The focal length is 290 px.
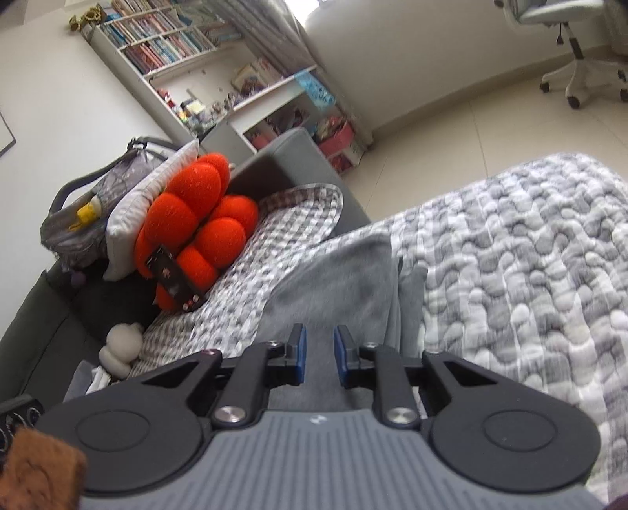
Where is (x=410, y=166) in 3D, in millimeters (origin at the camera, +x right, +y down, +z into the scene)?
(492, -485, 1406)

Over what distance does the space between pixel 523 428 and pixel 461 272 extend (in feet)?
0.584

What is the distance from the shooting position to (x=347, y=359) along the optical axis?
0.095 m

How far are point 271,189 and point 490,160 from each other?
88.3 centimetres

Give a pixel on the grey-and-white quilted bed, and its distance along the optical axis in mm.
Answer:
(522, 275), 164 mm

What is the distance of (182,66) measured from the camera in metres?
1.345

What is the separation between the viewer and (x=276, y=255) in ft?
1.891

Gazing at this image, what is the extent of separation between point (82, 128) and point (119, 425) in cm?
153.8

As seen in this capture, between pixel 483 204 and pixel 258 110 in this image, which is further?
pixel 258 110

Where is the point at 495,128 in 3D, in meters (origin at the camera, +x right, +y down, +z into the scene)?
(0.865, -0.633, 1.104)

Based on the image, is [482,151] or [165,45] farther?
[165,45]

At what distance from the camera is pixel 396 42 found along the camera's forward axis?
1.463 meters

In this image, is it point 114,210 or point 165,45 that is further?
point 165,45

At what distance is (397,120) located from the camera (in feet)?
6.128

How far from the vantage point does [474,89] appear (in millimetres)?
1473

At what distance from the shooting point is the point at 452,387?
0.204 ft

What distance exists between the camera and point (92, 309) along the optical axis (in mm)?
718

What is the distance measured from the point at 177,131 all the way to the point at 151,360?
1.186 metres
